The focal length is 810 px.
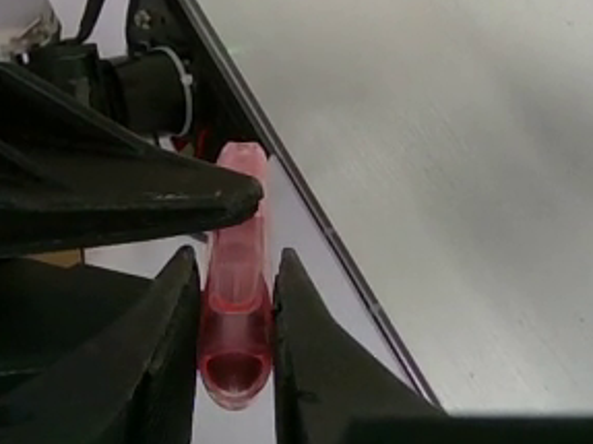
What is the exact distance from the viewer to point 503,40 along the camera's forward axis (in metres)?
0.329

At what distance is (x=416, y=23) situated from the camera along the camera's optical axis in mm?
371

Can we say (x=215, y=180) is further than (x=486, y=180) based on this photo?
No

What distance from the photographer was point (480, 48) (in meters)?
0.341

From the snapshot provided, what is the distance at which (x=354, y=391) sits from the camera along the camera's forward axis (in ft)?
0.272

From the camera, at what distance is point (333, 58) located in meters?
0.432

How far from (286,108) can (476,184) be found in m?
0.159

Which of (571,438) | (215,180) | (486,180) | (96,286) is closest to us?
(571,438)

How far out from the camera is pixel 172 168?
171mm

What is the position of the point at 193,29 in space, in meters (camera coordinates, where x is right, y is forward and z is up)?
(-0.071, 0.551, 0.133)

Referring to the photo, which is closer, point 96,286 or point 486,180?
point 96,286

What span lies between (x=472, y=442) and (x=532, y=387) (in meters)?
0.357

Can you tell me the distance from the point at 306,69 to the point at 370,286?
12.8 cm

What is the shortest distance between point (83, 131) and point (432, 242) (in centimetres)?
25.1

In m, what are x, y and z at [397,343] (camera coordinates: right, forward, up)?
(0.056, 0.453, -0.067)

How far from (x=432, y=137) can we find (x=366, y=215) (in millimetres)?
77

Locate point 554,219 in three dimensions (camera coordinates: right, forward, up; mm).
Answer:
(105, 332, 1)

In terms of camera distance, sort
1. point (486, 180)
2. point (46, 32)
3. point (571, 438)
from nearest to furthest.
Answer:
point (571, 438) → point (486, 180) → point (46, 32)

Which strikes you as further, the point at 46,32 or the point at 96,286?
the point at 46,32

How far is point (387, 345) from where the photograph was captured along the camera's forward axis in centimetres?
45.9

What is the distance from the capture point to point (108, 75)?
1.744 ft

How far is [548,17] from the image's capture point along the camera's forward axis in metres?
0.307

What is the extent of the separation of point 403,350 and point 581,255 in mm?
148
